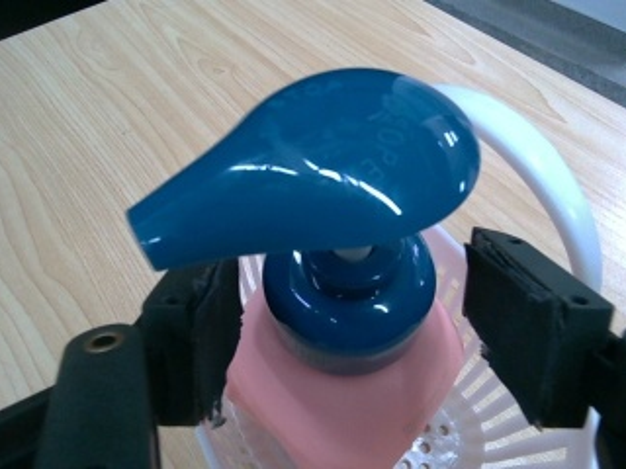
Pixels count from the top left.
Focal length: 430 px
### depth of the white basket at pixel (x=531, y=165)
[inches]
Somewhere near 3.5 inches.

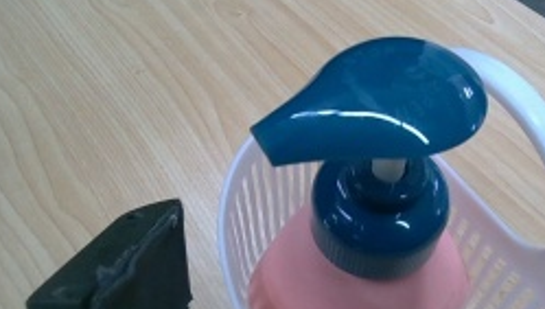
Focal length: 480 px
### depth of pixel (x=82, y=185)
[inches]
Somewhere near 11.6 inches.

